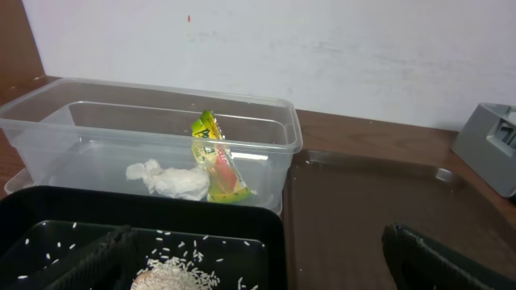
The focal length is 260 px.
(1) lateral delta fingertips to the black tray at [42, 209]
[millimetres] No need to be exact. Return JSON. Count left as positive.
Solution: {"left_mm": 230}
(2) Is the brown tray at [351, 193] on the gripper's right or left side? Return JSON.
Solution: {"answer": "right"}
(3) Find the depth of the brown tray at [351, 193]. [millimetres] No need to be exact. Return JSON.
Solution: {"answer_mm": 374}
